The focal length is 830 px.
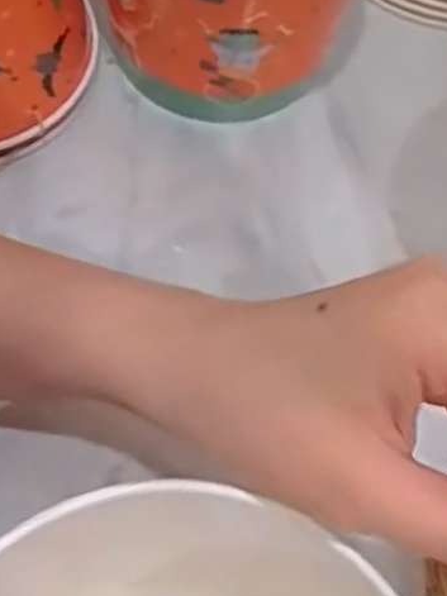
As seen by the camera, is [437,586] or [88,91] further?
[88,91]

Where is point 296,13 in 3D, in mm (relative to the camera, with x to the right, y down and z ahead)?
(35, -137, 398)

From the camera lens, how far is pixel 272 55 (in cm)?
42.7

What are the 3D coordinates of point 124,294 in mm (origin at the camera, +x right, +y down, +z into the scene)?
(-33, -2, 277)

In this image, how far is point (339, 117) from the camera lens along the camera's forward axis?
19.39 inches

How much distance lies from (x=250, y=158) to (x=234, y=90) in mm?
42

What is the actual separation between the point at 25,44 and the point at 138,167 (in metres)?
0.095

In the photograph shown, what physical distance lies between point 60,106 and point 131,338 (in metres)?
0.240

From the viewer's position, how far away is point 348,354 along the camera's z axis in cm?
21.5

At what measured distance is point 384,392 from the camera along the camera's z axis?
0.212 metres

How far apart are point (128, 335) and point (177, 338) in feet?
0.064

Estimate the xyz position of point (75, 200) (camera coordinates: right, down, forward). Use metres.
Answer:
(-0.083, -0.055, 0.462)

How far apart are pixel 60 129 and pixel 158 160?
0.196 ft

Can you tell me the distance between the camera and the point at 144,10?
41.2 cm

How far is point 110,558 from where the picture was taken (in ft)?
1.210

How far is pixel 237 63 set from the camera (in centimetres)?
43.1

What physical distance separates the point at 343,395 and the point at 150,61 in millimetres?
291

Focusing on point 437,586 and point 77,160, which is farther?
point 77,160

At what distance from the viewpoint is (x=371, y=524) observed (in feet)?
0.715

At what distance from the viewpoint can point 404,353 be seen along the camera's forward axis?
0.681ft
